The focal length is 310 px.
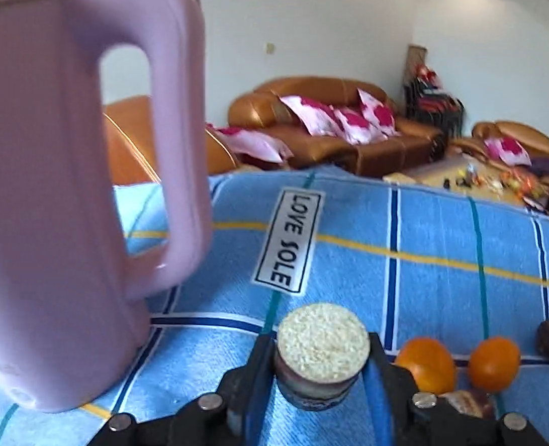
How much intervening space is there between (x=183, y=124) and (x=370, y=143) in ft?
7.61

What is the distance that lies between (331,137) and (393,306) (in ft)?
6.27

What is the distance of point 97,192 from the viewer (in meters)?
0.13

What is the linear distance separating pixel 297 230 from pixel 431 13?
4.72m

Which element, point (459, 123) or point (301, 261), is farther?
point (459, 123)

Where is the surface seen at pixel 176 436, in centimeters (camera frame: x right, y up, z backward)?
(-2.7, -5.2, -6.2)

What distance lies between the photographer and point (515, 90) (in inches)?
108.26

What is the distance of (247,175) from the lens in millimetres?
284

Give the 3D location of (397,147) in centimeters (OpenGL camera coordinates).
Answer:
(98.1, 64.3, -233.1)

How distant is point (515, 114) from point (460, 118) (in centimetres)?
77.5

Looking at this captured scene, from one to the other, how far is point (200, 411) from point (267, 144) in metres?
1.28

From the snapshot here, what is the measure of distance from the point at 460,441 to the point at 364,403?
0.10 meters

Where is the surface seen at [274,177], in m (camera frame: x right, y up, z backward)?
(0.000, 0.042, -0.278)

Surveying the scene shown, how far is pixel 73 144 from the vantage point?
4.41 inches

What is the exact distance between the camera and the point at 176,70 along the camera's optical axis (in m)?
0.11

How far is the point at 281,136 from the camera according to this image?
1.94 m

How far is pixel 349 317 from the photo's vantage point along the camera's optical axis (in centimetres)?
10.3

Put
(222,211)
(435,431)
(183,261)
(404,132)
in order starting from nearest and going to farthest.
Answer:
(435,431), (183,261), (222,211), (404,132)

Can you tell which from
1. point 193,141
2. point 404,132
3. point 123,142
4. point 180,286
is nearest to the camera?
point 193,141

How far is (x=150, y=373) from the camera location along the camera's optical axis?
15.9 cm

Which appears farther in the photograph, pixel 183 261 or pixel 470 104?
pixel 470 104

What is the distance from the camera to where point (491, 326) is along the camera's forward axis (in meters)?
0.18
